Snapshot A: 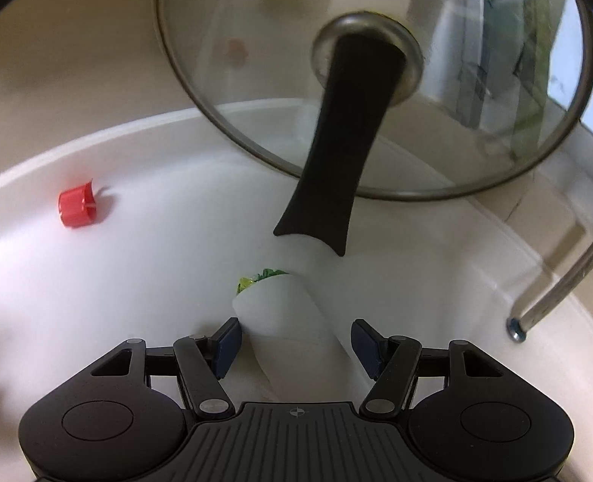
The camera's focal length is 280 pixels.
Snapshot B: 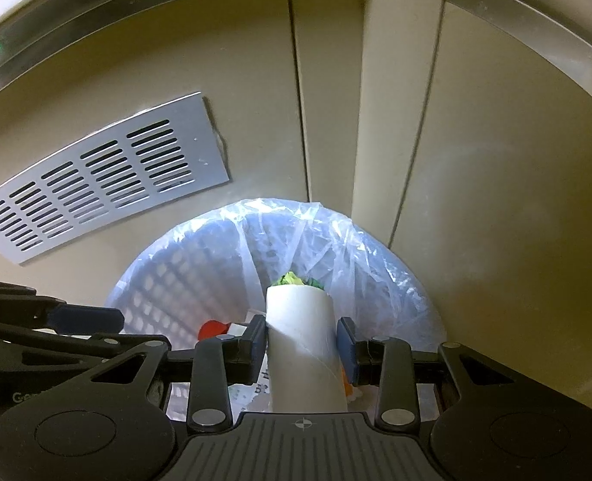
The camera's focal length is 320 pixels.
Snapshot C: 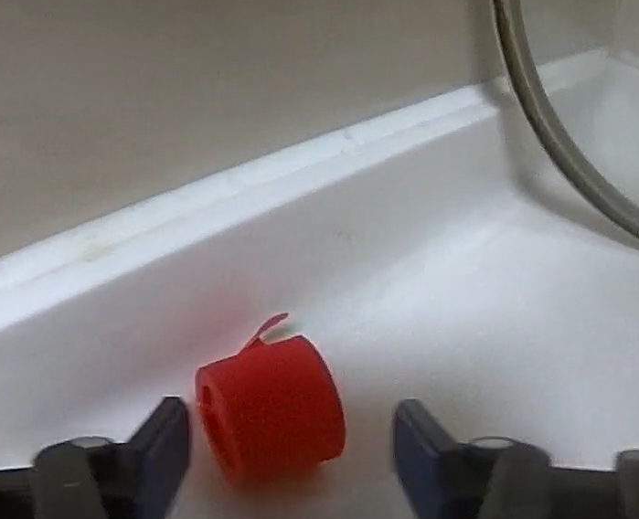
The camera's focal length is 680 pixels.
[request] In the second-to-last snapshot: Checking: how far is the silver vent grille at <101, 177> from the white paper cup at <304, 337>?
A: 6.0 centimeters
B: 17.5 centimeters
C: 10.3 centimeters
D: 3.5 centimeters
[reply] B
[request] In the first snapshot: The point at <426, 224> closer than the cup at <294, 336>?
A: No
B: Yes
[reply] A
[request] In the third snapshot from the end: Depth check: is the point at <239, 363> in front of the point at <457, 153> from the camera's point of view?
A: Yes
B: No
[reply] A
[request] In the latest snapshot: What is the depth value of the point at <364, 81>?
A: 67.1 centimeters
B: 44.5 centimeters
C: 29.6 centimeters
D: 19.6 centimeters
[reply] D
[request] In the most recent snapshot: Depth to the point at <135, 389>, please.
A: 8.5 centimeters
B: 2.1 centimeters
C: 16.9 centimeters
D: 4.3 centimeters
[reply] C
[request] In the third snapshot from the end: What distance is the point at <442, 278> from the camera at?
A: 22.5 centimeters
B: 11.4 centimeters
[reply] A
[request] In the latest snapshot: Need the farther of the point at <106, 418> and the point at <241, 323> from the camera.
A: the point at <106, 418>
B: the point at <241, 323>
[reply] B
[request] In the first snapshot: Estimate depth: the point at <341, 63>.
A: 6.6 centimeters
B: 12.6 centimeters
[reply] B
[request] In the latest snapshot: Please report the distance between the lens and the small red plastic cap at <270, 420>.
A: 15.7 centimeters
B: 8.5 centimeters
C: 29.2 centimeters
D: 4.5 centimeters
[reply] A
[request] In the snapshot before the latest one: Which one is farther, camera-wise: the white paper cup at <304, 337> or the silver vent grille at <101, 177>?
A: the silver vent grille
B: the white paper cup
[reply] A
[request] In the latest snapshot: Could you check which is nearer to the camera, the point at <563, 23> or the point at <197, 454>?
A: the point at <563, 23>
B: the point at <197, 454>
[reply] B
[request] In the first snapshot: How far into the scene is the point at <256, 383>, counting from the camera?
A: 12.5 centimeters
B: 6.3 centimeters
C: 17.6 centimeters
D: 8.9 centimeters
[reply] A
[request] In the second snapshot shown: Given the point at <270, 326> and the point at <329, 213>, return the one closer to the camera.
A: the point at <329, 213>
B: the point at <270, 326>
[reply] B
